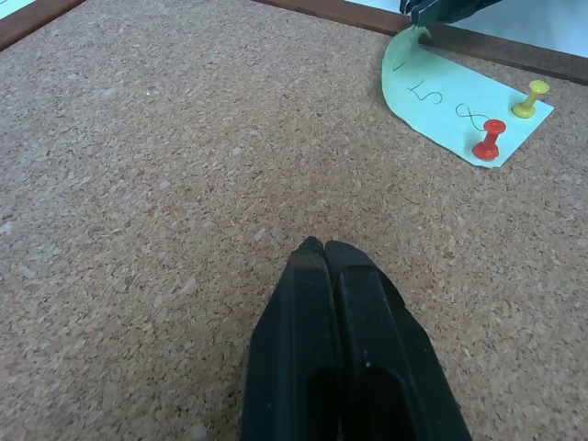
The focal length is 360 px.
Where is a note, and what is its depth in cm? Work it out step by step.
Location: (444, 98)
Edges: (384, 57), (522, 142)
Apparent size = √((522 - 384)² + (142 - 57)²) = 162 px
True size ≈ 6.7 cm
Distance from the camera = focal length · true size / apparent size = 360 · 6.7 / 162 = 14.9 cm
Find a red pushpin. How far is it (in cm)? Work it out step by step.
Location: (487, 149)
Edges: (483, 160), (496, 120)
Apparent size = √((496 - 483)² + (160 - 120)²) = 42 px
True size ≈ 1.4 cm
Distance from the camera = focal length · true size / apparent size = 360 · 1.4 / 42 = 12.0 cm
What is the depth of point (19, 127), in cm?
13.3
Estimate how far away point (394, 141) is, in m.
0.134
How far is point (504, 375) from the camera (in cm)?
8.9
